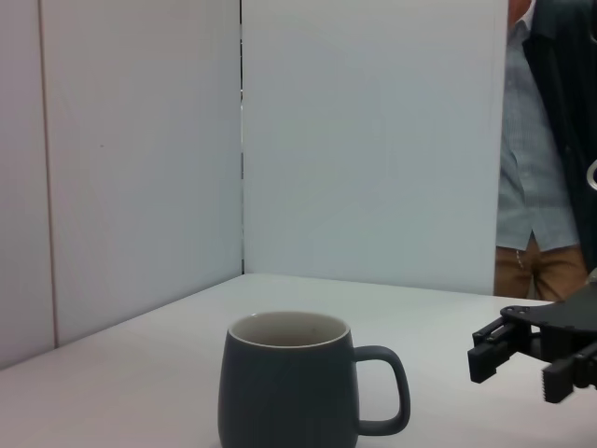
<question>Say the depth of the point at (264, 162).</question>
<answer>approx. 935 millimetres</answer>
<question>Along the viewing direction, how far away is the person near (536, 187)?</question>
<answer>approx. 1113 millimetres</answer>
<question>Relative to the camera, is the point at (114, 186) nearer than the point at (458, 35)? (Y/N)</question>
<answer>Y</answer>
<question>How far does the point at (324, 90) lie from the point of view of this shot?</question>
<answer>approx. 887 millimetres</answer>
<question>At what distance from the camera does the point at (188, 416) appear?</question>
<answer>approx. 438 millimetres</answer>
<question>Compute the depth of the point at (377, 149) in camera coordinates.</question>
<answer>approx. 869 millimetres</answer>
